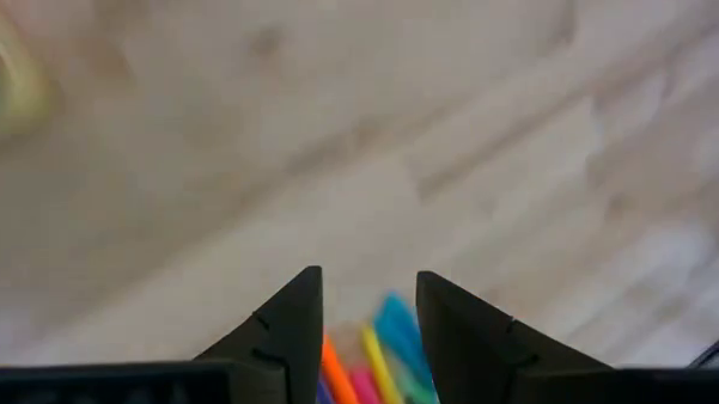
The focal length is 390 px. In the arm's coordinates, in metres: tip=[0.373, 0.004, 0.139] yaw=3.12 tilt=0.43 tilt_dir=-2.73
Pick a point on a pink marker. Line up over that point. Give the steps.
Pink marker: at (361, 377)
Where the gripper would land: (272, 217)
Error right in the image ≈ 0.056 m
Error up in the image ≈ -0.114 m
Image right, in the arm's axes = (cos(yaw), sin(yaw)) = (cos(3.12), sin(3.12)) = (-1.000, 0.022)
Image up, in the arm's axes = (-sin(yaw), cos(yaw)) = (-0.022, -1.000)
Move = error right × image right + error up × image up = 0.056 × (-1.000, 0.022) + (-0.114) × (-0.022, -1.000) = (-0.053, 0.115) m
Goal = tip + move = (0.373, 0.004) + (-0.053, 0.115) = (0.320, 0.119) m
Length of the move = √((-0.053)² + 0.115²) = 0.127 m
Lined up to begin with (within 0.02 m)? 0.127 ≥ 0.02, so no
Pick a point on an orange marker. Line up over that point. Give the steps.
Orange marker: at (334, 372)
Where the gripper would land: (272, 217)
Error right in the image ≈ 0.036 m
Error up in the image ≈ -0.105 m
Image right, in the arm's axes = (cos(yaw), sin(yaw)) = (cos(3.12), sin(3.12)) = (-1.000, 0.022)
Image up, in the arm's axes = (-sin(yaw), cos(yaw)) = (-0.022, -1.000)
Move = error right × image right + error up × image up = 0.036 × (-1.000, 0.022) + (-0.105) × (-0.022, -1.000) = (-0.034, 0.106) m
Goal = tip + move = (0.373, 0.004) + (-0.034, 0.106) = (0.339, 0.110) m
Length of the move = √((-0.034)² + 0.106²) = 0.111 m
Lined up to begin with (within 0.02 m)? 0.111 ≥ 0.02, so no
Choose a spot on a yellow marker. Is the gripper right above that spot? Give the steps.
Yellow marker: at (388, 389)
Where the gripper would land: (272, 217)
Error right in the image ≈ 0.076 m
Error up in the image ≈ -0.126 m
Image right, in the arm's axes = (cos(yaw), sin(yaw)) = (cos(3.12), sin(3.12)) = (-1.000, 0.022)
Image up, in the arm's axes = (-sin(yaw), cos(yaw)) = (-0.022, -1.000)
Move = error right × image right + error up × image up = 0.076 × (-1.000, 0.022) + (-0.126) × (-0.022, -1.000) = (-0.073, 0.128) m
Goal = tip + move = (0.373, 0.004) + (-0.073, 0.128) = (0.300, 0.132) m
Length of the move = √((-0.073)² + 0.128²) = 0.147 m
Lined up (within 0.02 m)? 0.147 ≥ 0.02, so no
